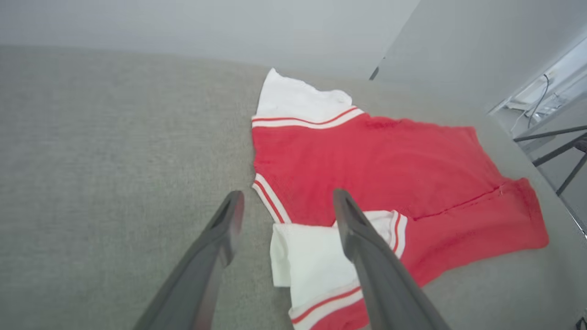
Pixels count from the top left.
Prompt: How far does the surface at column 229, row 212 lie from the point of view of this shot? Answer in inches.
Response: Roughly 3.5 inches

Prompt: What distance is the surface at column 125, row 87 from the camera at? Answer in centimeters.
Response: Roughly 25.3 centimeters

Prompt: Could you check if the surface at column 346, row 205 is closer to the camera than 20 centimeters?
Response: Yes

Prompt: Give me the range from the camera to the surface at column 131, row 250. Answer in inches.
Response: Roughly 6.5 inches

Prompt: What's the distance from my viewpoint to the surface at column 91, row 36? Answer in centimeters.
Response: Roughly 45.4 centimeters

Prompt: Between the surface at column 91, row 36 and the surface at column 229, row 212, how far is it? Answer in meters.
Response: Roughly 0.610 meters

